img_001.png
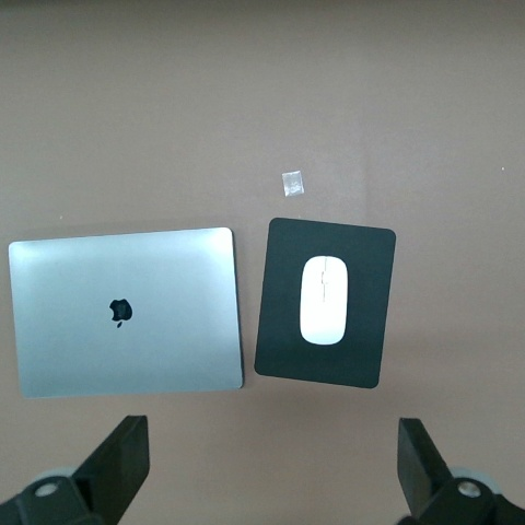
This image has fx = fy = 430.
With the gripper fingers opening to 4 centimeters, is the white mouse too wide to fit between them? yes
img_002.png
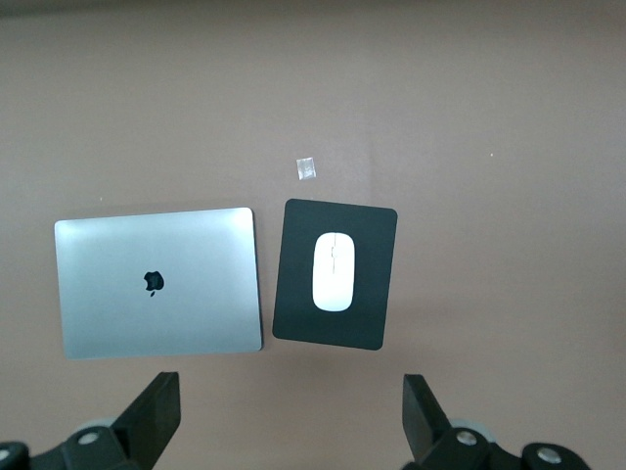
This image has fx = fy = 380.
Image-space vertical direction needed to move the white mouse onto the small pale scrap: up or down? up
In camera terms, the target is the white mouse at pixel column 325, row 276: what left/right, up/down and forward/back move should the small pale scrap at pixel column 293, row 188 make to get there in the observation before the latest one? right: 4.0 centimeters, down: 11.2 centimeters and back: 1.2 centimeters
